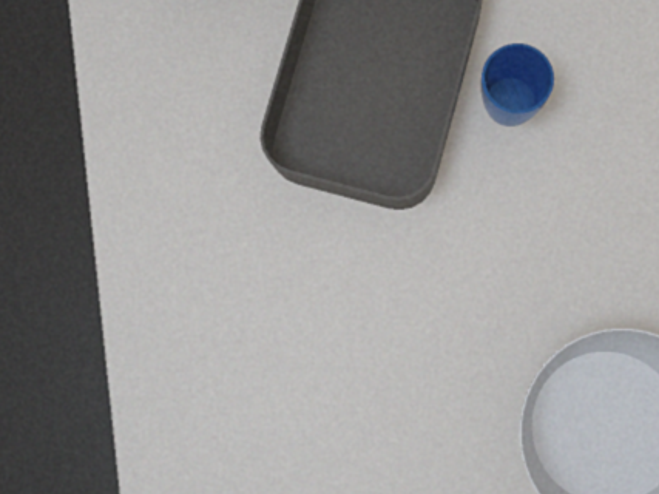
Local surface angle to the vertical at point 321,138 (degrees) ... 90 deg
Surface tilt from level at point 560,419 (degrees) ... 0 deg
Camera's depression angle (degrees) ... 81 deg
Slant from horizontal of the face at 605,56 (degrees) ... 0 deg
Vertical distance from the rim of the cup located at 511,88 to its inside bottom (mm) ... 68 millimeters
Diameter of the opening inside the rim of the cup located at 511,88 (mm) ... 53 millimeters
